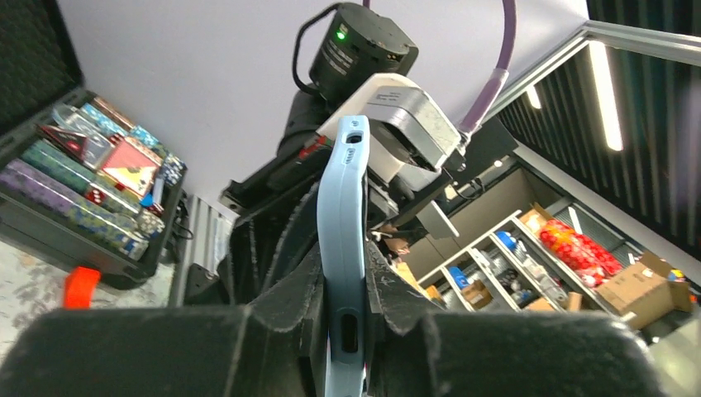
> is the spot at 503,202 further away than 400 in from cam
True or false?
false
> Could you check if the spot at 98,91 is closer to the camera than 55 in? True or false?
true
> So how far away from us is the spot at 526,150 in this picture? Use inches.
190.1 in
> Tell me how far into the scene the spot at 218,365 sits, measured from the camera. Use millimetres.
32 mm
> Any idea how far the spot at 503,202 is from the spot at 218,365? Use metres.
4.963 m
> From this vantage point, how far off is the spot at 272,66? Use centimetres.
68.3 cm
